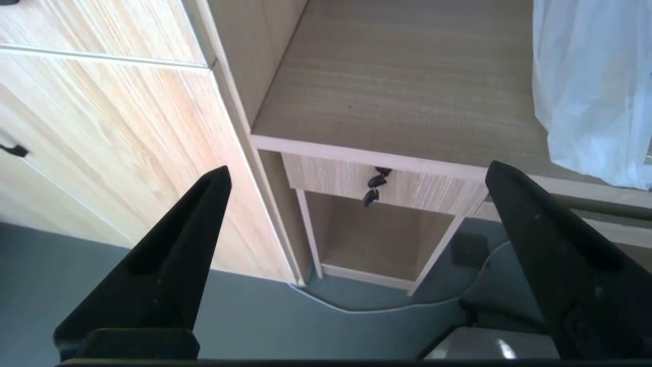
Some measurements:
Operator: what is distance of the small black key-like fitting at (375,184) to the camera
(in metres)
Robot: 0.448 m
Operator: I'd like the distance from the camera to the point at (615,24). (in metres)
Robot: 0.315 m
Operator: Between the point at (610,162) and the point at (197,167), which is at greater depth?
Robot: the point at (197,167)
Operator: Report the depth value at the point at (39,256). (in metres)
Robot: 1.157 m
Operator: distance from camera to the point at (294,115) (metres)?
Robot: 0.440 m
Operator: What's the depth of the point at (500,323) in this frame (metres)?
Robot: 0.953 m
